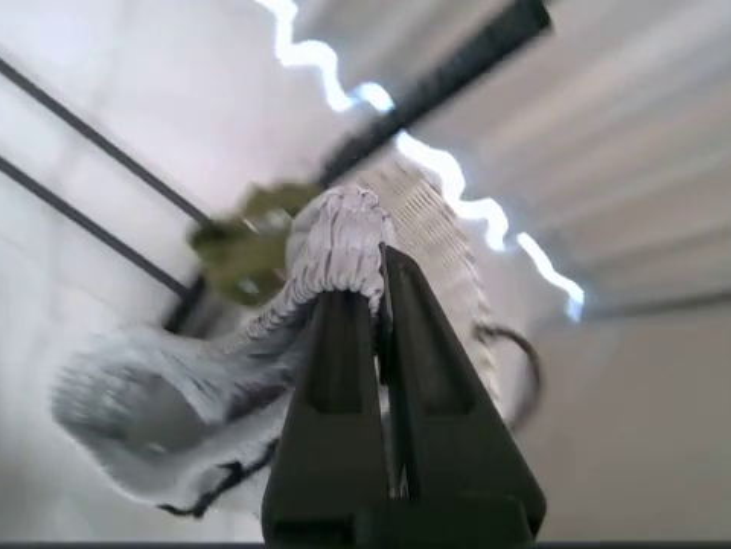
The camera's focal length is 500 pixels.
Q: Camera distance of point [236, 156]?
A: 1.024 metres
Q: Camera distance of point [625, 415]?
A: 1.146 metres
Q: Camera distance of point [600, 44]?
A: 0.978 metres
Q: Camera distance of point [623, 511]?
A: 1.036 metres
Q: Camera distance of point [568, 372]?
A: 1.306 metres
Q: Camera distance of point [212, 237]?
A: 0.553 metres
